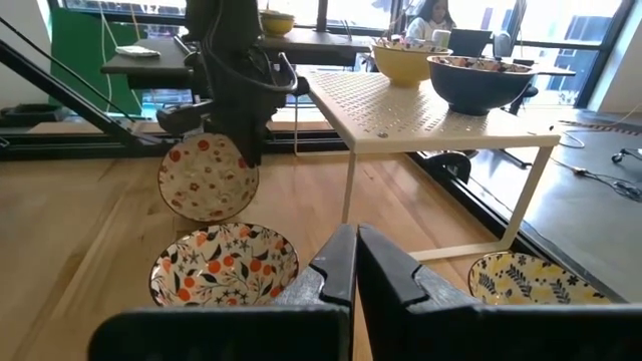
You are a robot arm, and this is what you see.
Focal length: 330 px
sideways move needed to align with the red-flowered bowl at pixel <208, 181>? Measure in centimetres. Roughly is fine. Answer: 17 to the left
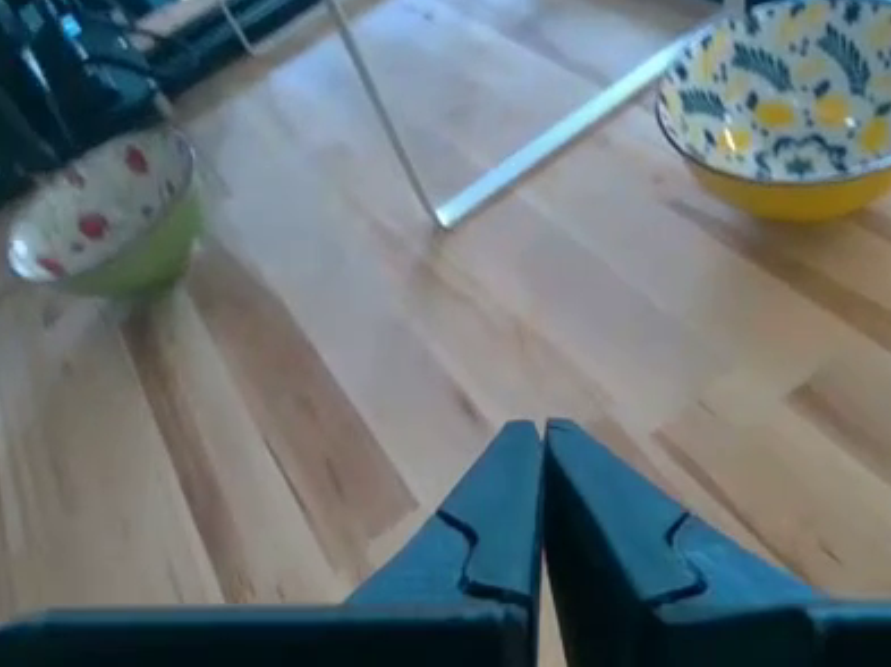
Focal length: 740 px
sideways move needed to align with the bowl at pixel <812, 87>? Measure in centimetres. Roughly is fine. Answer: 15 to the right
